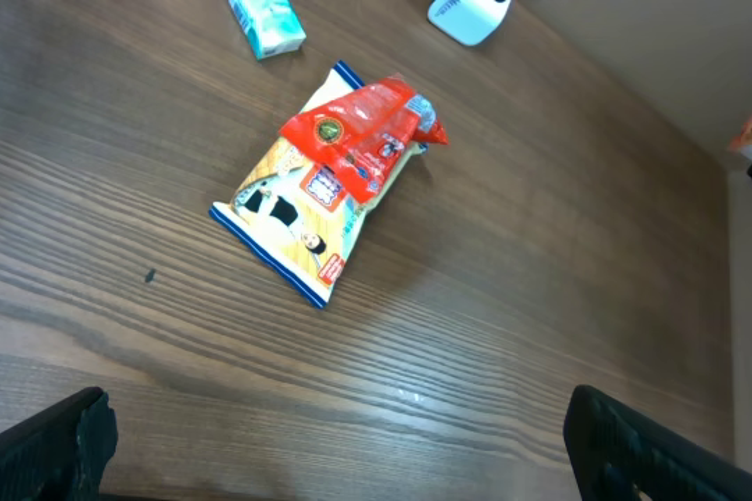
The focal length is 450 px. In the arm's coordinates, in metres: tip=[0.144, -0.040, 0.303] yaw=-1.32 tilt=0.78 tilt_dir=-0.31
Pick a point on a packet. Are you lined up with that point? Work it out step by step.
Packet: at (291, 213)
Where the gripper would land if lowered straight down: (157, 351)
Gap right in the image ≈ 0.101 m
Gap up in the image ≈ 0.124 m
Image right, in the arm's axes = (cos(yaw), sin(yaw)) = (cos(-1.32), sin(-1.32)) = (0.248, -0.969)
Image up, in the arm's axes = (-sin(yaw), cos(yaw)) = (0.969, 0.248)
Move = gap right × image right + gap up × image up = 0.101 × (0.248, -0.969) + 0.124 × (0.969, 0.248) = (0.145, -0.067) m
Goal = tip + move = (0.144, -0.040) + (0.145, -0.067) = (0.289, -0.107) m
Distance to move = √(0.145² + (-0.067)²) = 0.160 m
Lined up (within 0.02 m)? 0.160 ≥ 0.02, so no
